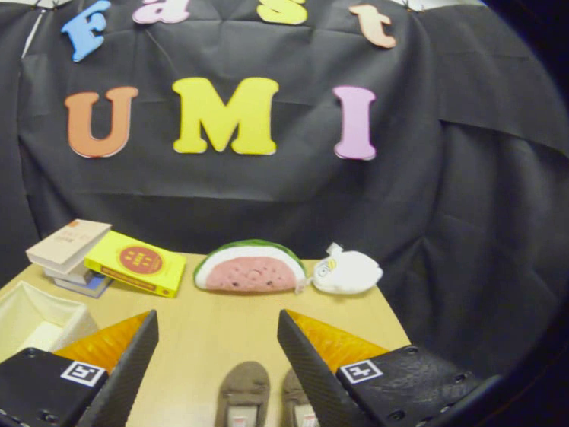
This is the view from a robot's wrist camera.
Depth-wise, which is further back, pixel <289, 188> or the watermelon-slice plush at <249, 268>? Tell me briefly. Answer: Pixel <289, 188> is farther.
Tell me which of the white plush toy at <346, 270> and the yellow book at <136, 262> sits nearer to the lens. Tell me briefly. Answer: Going with the yellow book.
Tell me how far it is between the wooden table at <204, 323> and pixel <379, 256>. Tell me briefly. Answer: 0.814 m
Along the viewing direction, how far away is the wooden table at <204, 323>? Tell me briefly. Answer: That's 0.495 m.
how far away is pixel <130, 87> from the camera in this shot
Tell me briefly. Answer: Maybe 0.640 m.
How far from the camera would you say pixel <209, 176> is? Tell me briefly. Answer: Roughly 0.805 m.
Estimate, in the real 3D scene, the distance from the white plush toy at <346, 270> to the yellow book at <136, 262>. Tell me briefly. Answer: Looks like 0.563 m.
